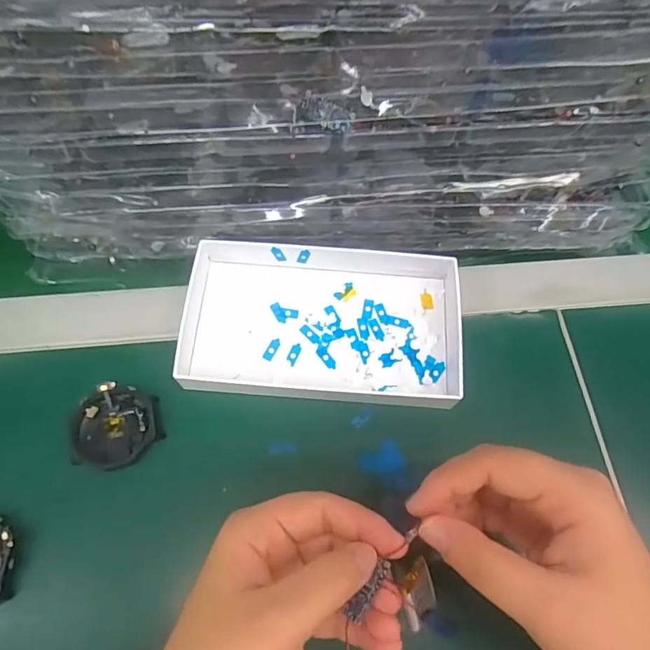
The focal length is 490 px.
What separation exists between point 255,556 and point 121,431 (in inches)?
5.44

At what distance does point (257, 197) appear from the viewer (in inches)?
12.61

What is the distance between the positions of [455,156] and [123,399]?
10.10 inches

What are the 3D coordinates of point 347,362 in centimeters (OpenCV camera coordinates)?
(1.5, 2.5, 32.3)

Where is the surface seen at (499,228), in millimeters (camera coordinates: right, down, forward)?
(125, -69, 351)

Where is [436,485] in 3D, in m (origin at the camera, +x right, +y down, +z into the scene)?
(0.048, 0.069, 0.210)

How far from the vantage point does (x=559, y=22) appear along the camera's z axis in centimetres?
22.1

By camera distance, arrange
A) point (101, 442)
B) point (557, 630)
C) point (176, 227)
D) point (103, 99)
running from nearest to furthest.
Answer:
point (557, 630)
point (103, 99)
point (101, 442)
point (176, 227)

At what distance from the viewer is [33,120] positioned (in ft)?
0.868

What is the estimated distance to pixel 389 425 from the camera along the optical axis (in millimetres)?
308

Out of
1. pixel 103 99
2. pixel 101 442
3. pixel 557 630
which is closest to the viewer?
pixel 557 630

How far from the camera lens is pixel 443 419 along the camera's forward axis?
12.07 inches

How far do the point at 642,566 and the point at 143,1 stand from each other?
0.294 meters

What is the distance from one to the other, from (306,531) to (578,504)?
0.370ft

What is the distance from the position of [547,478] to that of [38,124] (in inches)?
12.13

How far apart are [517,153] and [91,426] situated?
313mm

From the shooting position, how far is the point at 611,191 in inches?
13.30

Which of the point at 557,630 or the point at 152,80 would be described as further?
the point at 152,80

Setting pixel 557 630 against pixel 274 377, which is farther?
pixel 274 377

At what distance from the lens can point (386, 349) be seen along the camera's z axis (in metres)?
0.327

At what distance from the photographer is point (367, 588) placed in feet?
0.684

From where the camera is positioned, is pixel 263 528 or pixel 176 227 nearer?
pixel 263 528

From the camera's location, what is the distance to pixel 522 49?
240mm
